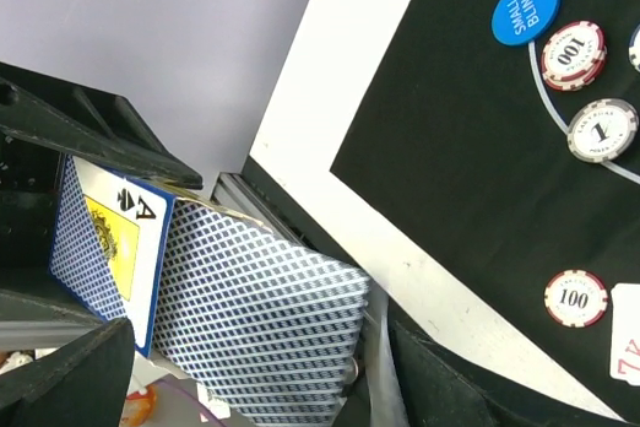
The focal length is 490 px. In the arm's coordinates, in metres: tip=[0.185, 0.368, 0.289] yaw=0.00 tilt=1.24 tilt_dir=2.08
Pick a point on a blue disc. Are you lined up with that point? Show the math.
Blue disc: at (529, 6)
Going straight down, the gripper lands at: (273, 330)
Offset right in the picture ~ -0.040 m (measured in the arm's xy plane; from this camera angle, the point appears right of the landing spot)
Offset up in the picture ~ 0.243 m
Picture right, in the arm's axes = (cos(yaw), sin(yaw)) = (cos(0.00), sin(0.00)) = (1.000, 0.000)
Picture up, in the arm's axes = (-sin(yaw), cos(yaw)) = (0.000, 1.000)
Move = offset right * picture right + offset up * picture up = -0.040 * (1.000, 0.000) + 0.243 * (0.000, 1.000) = (-0.040, 0.243) m
Target = tip + move = (0.185, 0.368) + (-0.040, 0.243) = (0.145, 0.611) m
Distance to move = sqrt((-0.040)**2 + 0.243**2) = 0.246 m
Lined up (within 0.02 m)? 0.246 >= 0.02, so no
